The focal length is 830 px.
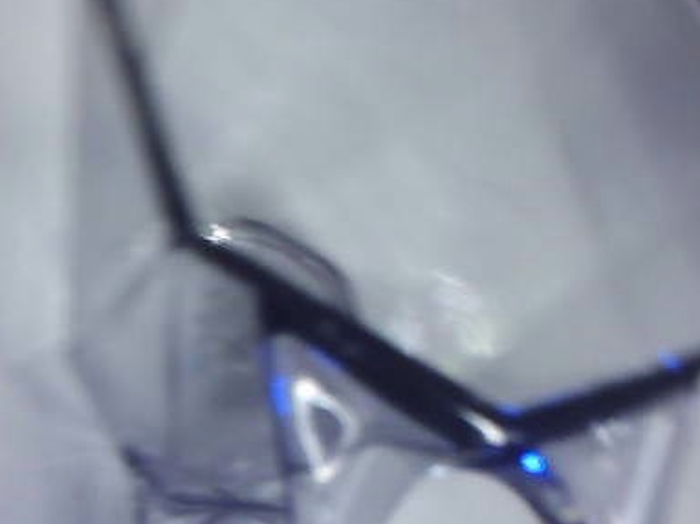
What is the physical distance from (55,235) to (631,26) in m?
0.20

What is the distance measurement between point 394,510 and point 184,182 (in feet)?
0.28

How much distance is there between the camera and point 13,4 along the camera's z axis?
0.633 feet

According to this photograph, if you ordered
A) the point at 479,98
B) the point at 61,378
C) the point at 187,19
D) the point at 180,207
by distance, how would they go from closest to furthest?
1. the point at 61,378
2. the point at 180,207
3. the point at 187,19
4. the point at 479,98

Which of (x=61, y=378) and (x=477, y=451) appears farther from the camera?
(x=61, y=378)

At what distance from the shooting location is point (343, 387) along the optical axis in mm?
73

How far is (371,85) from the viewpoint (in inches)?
8.75

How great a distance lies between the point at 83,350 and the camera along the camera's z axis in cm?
16.6

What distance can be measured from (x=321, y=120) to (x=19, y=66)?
0.07m

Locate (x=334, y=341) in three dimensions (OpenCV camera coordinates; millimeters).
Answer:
(-1, 7, 72)

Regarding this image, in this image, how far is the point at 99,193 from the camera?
18.2 centimetres

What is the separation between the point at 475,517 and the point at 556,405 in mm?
114

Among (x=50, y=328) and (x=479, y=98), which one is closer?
(x=50, y=328)

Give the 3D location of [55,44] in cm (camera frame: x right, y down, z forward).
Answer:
(-6.9, -5.1, 19.3)

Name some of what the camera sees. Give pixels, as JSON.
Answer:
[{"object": "faceted transparent plastic cup", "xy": [455, 129]}]

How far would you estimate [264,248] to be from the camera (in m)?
0.19

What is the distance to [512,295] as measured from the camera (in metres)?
0.21

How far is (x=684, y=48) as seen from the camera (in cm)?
27.5
